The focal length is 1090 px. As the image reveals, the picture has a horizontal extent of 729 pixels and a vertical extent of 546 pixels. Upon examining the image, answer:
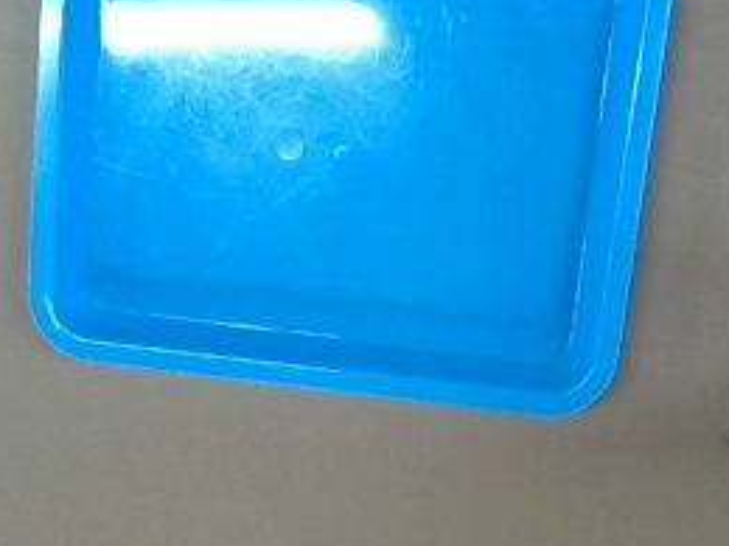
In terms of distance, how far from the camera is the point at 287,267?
0.629 metres

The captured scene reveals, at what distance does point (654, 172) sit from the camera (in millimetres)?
603

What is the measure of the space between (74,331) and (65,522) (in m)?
0.129

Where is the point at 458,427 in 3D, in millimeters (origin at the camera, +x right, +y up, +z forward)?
(55, -91, 634)

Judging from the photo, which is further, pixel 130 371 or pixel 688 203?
pixel 130 371

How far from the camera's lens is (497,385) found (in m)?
0.601

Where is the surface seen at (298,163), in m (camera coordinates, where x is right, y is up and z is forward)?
(-0.037, 0.061, 0.619)

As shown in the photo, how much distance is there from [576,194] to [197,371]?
235 mm

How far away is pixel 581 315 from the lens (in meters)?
0.603

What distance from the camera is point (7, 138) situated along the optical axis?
2.073 ft

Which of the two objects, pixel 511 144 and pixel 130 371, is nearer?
pixel 511 144

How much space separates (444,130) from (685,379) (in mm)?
199

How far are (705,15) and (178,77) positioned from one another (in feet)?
0.956

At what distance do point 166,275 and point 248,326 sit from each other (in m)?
0.055

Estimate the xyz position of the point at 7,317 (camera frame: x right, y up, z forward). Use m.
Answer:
(-0.211, -0.027, 0.648)

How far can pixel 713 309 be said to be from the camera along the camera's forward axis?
61.2cm

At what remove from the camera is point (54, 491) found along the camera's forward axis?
2.171 ft

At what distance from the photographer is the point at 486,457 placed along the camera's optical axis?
2.083ft

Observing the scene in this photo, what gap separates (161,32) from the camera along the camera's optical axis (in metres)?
0.614

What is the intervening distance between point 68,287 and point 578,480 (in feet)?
1.037
